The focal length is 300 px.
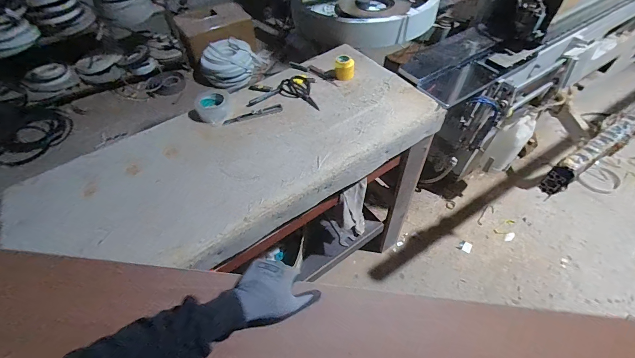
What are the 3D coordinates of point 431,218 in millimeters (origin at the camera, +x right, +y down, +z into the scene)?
(692, 237, 1807)

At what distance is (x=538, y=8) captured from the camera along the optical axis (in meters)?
0.999

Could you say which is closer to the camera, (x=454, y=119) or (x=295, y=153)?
(x=295, y=153)

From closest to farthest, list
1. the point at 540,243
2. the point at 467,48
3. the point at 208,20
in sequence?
the point at 467,48, the point at 540,243, the point at 208,20

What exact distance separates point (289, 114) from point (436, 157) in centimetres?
98.6

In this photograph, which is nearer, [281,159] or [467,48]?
[281,159]

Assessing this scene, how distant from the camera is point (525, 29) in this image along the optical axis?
3.581 ft

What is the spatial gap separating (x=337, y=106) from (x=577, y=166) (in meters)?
0.686

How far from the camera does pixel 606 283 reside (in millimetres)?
1535

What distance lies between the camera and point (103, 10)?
1.945 metres

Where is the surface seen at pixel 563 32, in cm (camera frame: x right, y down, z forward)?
(95.9, -56.8, 115.8)

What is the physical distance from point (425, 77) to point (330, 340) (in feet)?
2.841

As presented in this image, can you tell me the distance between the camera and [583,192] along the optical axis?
185.3 cm

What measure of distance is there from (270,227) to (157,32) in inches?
85.25

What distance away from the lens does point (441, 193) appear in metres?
1.832

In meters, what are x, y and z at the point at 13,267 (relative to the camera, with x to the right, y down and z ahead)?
(-0.495, 0.143, 0.484)

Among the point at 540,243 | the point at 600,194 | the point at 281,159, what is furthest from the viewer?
the point at 600,194

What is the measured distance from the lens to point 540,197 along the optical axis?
1838 mm

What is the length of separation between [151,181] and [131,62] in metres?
2.015

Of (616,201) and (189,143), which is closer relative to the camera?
(189,143)

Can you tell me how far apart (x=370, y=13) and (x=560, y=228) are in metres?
1.595

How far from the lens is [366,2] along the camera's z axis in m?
1.352

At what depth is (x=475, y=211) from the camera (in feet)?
5.975
